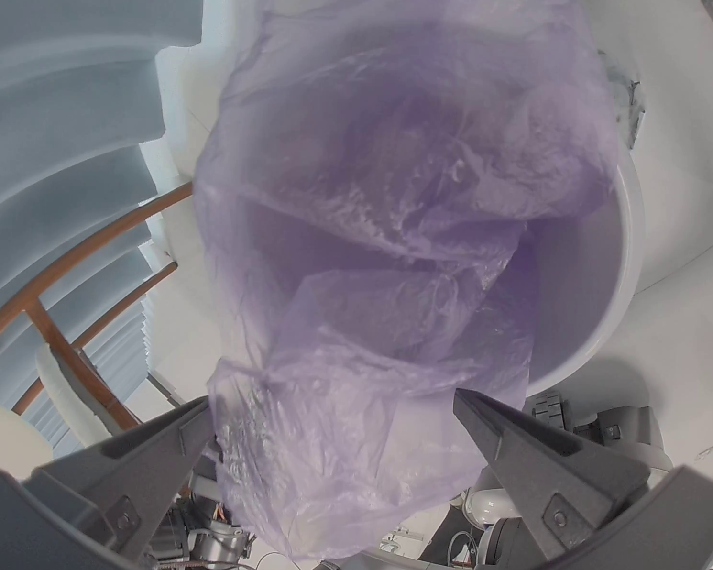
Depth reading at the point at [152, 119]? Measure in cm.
30.3

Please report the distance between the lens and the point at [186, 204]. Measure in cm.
49.3

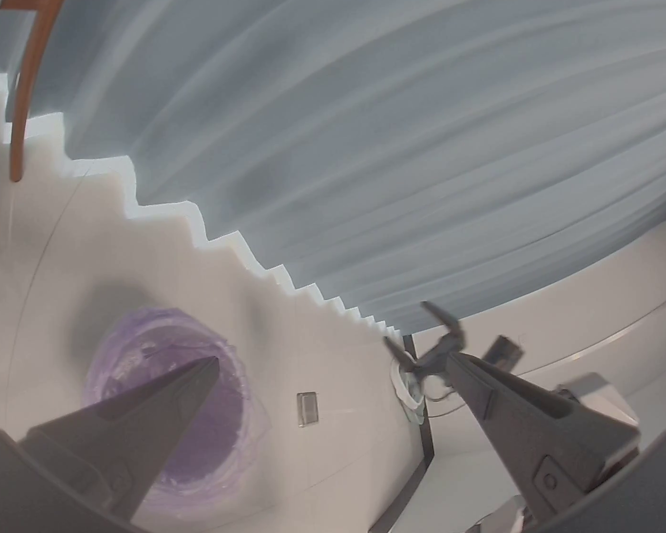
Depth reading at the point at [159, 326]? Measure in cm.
27.6

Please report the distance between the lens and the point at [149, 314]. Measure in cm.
27.7

